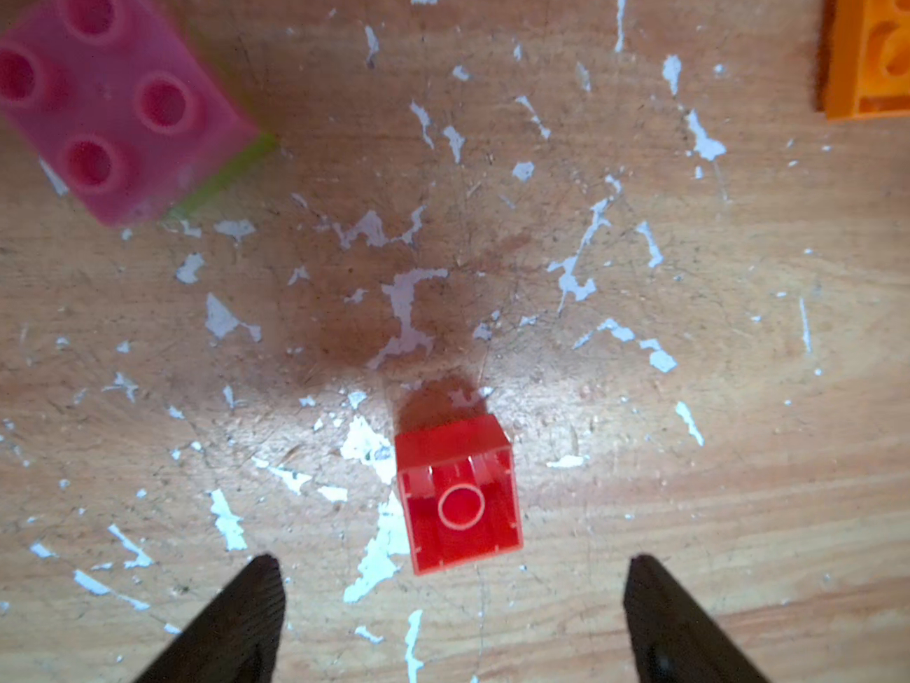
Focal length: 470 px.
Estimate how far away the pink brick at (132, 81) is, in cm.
8.2
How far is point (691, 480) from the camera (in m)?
0.170
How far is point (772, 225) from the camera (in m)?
0.153
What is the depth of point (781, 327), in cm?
16.3
